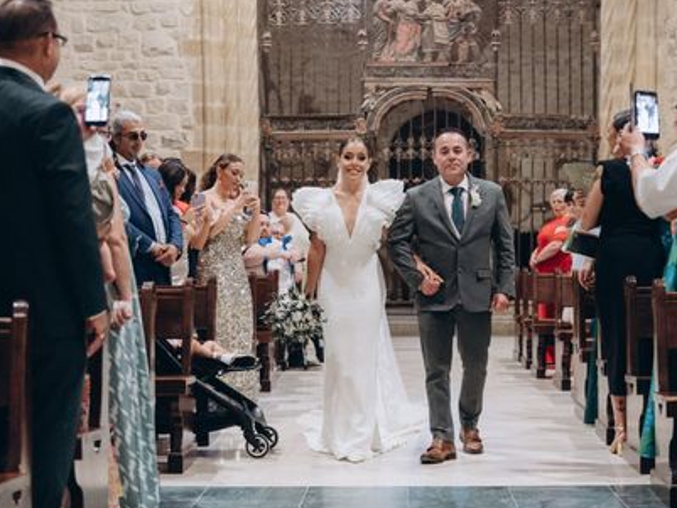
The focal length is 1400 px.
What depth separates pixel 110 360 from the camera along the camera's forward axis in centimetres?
566

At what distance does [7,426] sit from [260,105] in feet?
49.7

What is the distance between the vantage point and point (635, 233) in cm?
750

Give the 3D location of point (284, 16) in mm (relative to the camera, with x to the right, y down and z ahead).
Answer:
(-741, -3277, 19459)

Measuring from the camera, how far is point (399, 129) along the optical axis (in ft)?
67.3

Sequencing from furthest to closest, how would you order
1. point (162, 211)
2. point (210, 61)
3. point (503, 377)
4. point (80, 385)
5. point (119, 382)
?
point (210, 61), point (503, 377), point (162, 211), point (119, 382), point (80, 385)

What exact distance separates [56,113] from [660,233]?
4.12 meters

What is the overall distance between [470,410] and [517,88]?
44.5ft

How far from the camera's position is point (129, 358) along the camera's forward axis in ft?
19.0

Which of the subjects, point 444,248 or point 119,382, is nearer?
point 119,382

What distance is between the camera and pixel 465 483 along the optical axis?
6.80 metres

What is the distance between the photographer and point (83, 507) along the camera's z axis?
5089 mm

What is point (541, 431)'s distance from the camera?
28.7ft

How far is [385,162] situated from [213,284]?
37.8 feet

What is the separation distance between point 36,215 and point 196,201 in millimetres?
4938

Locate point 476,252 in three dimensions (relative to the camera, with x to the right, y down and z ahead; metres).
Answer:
(0.75, -0.01, 7.55)

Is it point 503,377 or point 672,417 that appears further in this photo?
point 503,377

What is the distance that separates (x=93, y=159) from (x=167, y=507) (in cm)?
172

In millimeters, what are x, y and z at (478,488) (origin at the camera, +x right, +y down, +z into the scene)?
(667, 1117, 6637)

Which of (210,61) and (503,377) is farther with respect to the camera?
(210,61)

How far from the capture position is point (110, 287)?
5.47 metres

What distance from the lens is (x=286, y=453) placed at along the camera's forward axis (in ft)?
25.8

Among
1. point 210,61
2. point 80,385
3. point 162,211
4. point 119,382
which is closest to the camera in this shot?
point 80,385
